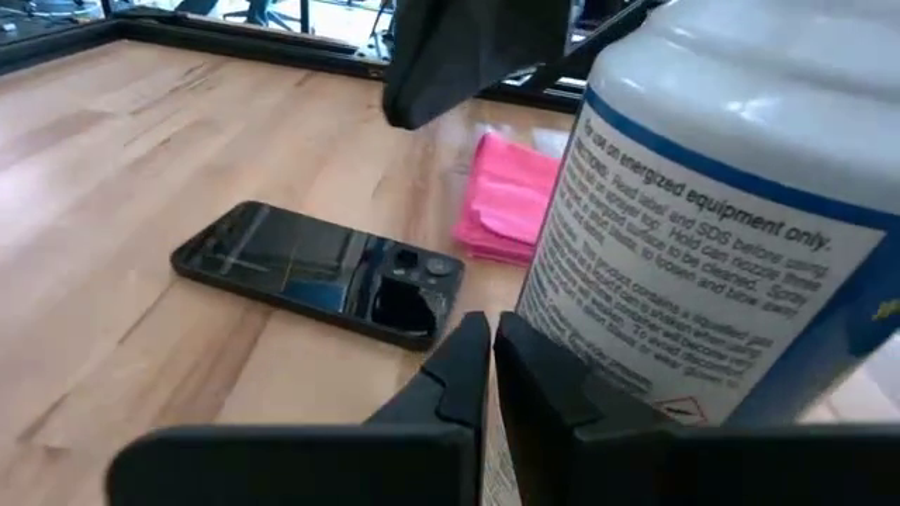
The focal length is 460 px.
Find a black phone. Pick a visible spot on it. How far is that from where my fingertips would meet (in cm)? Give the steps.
Where the fingertips would meet: pixel (495, 336), depth ~ 11.0 cm
Black phone: pixel (317, 270), depth ~ 25.3 cm
Ahead = object depth - fingertip depth = 25.3 - 11.0 = 14.3 cm
Right of the fingertips ~ -8.6 cm
Down from the fingertips ~ -1.2 cm
Distance = sqrt(ahead**2 + right**2 + down**2) = sqrt(14.3**2 + (-8.6)**2 + (-1.2)**2) = 16.7 cm
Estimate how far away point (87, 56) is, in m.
0.48
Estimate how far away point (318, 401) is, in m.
0.20
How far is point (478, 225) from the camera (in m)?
0.31
